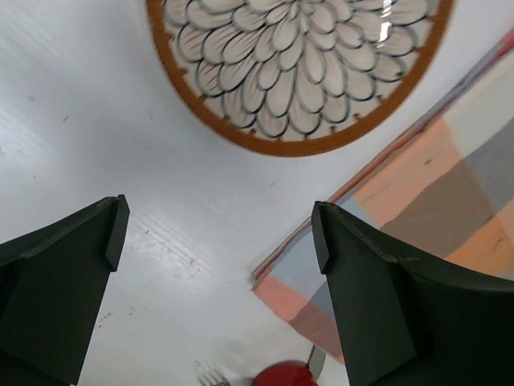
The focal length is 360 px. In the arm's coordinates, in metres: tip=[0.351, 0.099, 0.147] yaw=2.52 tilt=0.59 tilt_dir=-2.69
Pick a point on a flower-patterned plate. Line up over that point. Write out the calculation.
Flower-patterned plate: at (292, 43)
Where the gripper would land: (171, 128)
Gap right in the image ≈ 0.090 m
Gap up in the image ≈ 0.057 m
Image right, in the arm's axes = (cos(yaw), sin(yaw)) = (cos(2.52), sin(2.52)) = (-0.813, 0.582)
Image up, in the arm's axes = (-sin(yaw), cos(yaw)) = (-0.582, -0.813)
Move = gap right * image right + gap up * image up = 0.090 * (-0.813, 0.582) + 0.057 * (-0.582, -0.813) = (-0.106, 0.006) m
Goal = tip + move = (0.351, 0.099) + (-0.106, 0.006) = (0.245, 0.105) m
Distance to move = sqrt((-0.106)^2 + 0.006^2) = 0.106 m
Lined up before the move (within 0.02 m)? 0.106 >= 0.02, so no
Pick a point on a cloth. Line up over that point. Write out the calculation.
Cloth: at (445, 191)
Where the gripper would land: (171, 128)
Gap right in the image ≈ 0.267 m
Gap up in the image ≈ -0.083 m
Image right, in the arm's axes = (cos(yaw), sin(yaw)) = (cos(2.52), sin(2.52)) = (-0.813, 0.582)
Image up, in the arm's axes = (-sin(yaw), cos(yaw)) = (-0.582, -0.813)
Move = gap right * image right + gap up * image up = 0.267 * (-0.813, 0.582) + (-0.083) * (-0.582, -0.813) = (-0.169, 0.223) m
Goal = tip + move = (0.351, 0.099) + (-0.169, 0.223) = (0.182, 0.322) m
Distance to move = sqrt((-0.169)^2 + 0.223^2) = 0.280 m
Lined up before the move (within 0.02 m)? 0.280 >= 0.02, so no
